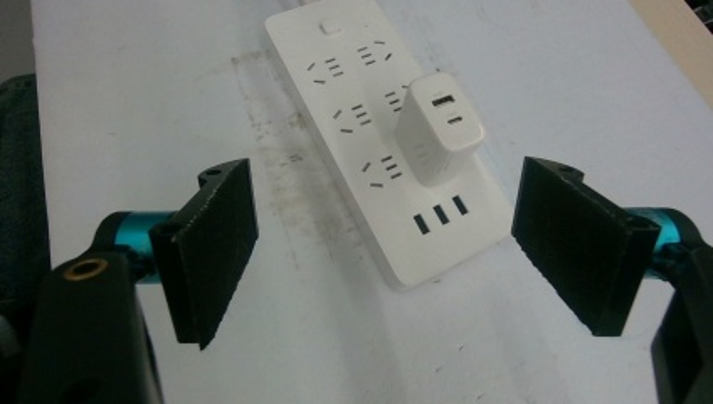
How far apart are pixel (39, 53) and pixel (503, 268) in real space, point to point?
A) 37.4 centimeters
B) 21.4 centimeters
A)

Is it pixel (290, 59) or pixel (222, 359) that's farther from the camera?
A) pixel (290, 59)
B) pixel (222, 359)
A)

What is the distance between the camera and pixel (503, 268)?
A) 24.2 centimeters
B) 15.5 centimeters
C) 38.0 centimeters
A)

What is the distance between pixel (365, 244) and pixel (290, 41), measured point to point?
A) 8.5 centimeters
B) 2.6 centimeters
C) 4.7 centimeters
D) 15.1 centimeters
D)

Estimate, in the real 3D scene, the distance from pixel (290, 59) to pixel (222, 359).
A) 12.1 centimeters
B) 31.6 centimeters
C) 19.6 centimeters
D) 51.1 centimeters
C)

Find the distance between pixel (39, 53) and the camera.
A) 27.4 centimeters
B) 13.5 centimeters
A)

